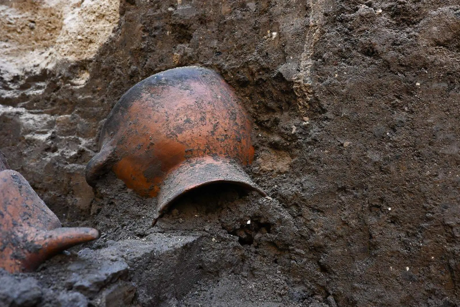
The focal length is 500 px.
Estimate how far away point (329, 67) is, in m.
0.649
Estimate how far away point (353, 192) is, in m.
0.611
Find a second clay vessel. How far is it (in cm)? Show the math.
Location: (176, 135)
Edge pixels: (89, 161), (248, 119)
Size in the image = √((248 − 89)² + (161 − 119)²) = 164 px
True size ≈ 22.0 cm
Distance from the camera = focal length × true size ÷ size in the image = 500 × 22.0 ÷ 164 = 67.1 cm
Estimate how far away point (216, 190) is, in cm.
65.2
